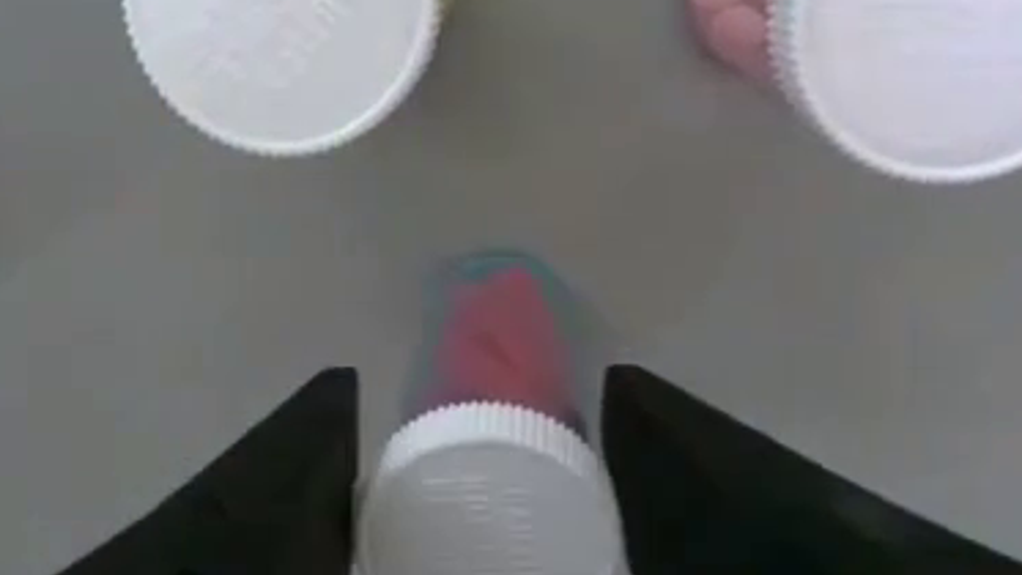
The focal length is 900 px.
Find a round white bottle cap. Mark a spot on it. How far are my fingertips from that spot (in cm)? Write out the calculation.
Where the fingertips would meet: at (505, 422), depth ≈ 10.9 cm
Round white bottle cap: at (486, 532), depth ≈ 8.5 cm
Forward = object depth − fingertip depth = 8.5 − 10.9 = -2.4 cm
Right of the fingertips ≈ -0.4 cm
Down from the fingertips ≈ 0.6 cm
Distance = √(forward² + right² + down²) = √((-2.4)² + (-0.4)² + 0.6²) = 2.5 cm
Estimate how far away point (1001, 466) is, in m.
0.146
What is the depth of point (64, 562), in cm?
17.2
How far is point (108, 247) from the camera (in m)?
0.149
